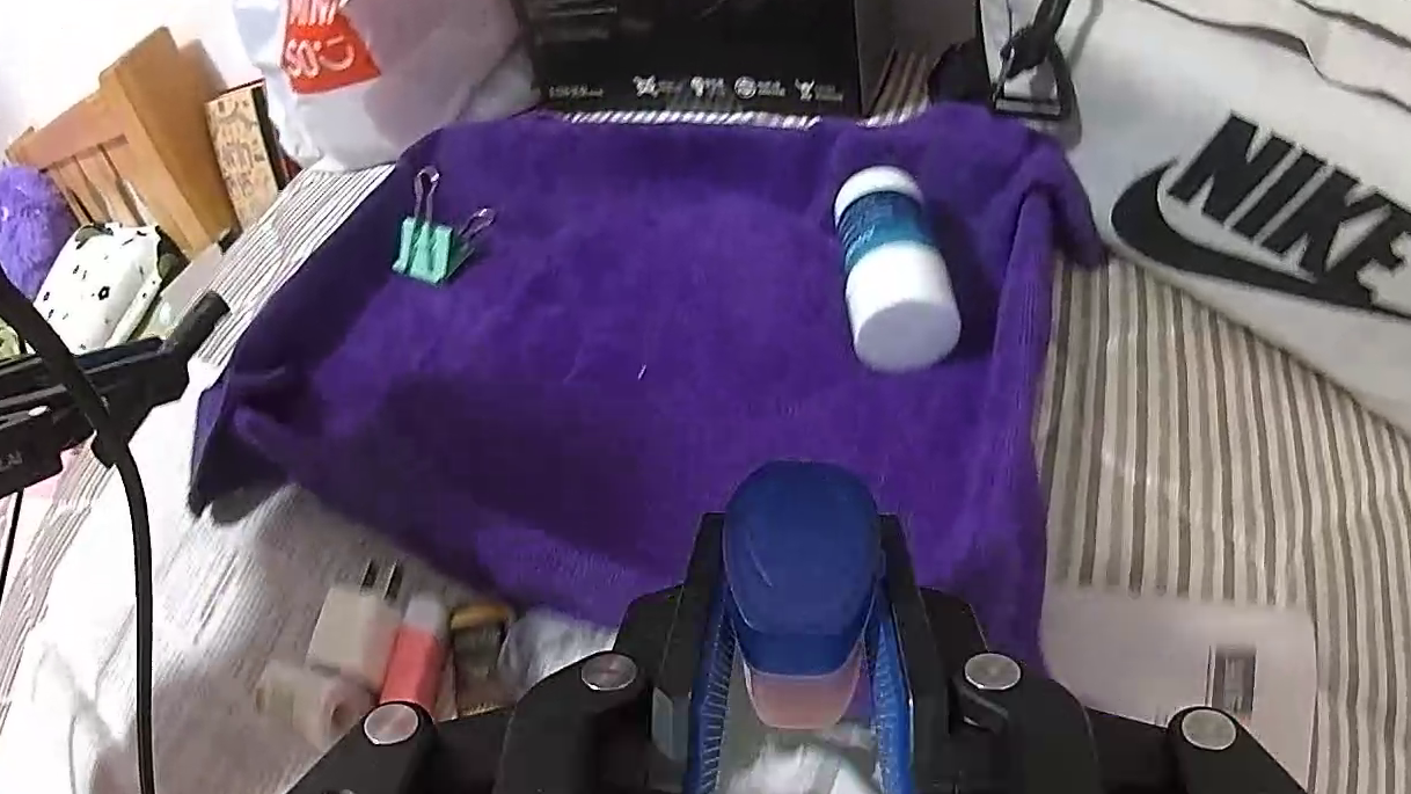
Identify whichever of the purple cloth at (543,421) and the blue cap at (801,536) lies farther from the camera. the purple cloth
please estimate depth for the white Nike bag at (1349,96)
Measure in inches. about 6.5 in
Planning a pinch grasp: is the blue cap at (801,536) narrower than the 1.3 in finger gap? yes
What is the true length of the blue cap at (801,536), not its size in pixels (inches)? about 1.3 in
